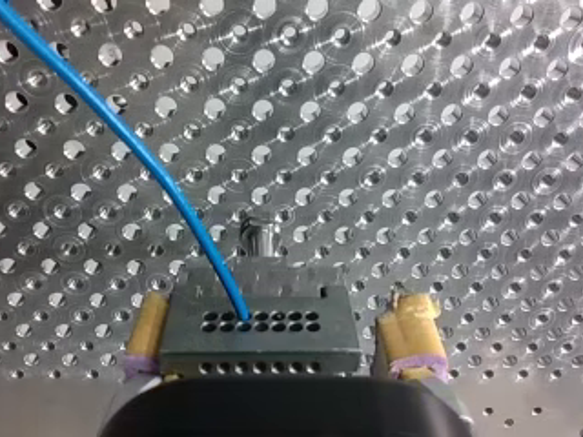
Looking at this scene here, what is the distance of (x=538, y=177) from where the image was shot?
0.828 feet

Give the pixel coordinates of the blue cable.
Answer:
[137,148]

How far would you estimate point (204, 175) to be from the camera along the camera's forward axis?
24.3 centimetres

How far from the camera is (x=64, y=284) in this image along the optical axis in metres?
0.267

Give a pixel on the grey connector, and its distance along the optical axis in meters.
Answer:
[257,335], 0.125 meters

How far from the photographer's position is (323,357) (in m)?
0.123

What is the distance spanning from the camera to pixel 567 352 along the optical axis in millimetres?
306

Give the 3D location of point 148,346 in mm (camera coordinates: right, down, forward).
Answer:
(-34, 30, 127)

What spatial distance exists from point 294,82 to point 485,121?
84mm

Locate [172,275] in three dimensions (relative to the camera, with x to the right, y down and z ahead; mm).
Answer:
(-59, 28, 268)

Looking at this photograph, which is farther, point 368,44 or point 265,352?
point 368,44

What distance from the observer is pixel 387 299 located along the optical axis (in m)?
0.282

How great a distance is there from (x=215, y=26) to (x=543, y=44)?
5.12 inches

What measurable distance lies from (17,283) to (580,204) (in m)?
0.271

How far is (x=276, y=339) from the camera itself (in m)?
0.124

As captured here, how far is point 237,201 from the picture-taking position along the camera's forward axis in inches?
9.84

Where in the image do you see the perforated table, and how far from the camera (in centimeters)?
(483,137), 24.1 centimeters

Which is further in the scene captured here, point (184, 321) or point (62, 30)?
point (62, 30)

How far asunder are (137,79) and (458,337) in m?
0.208

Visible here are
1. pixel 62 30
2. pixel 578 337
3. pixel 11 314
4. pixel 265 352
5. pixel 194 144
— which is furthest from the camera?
pixel 578 337
